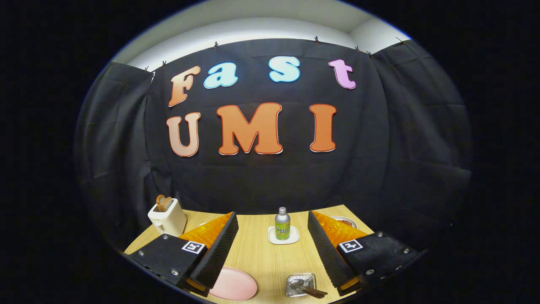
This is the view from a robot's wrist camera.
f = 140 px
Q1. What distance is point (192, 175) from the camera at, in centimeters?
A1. 78.0 centimeters

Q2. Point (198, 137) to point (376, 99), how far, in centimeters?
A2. 121.8 centimeters

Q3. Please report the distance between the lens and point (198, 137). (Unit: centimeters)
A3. 72.7 centimeters

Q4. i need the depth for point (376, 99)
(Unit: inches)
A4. 26.8 inches

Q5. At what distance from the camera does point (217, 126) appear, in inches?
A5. 28.0 inches

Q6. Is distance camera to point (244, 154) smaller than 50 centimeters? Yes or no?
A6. no

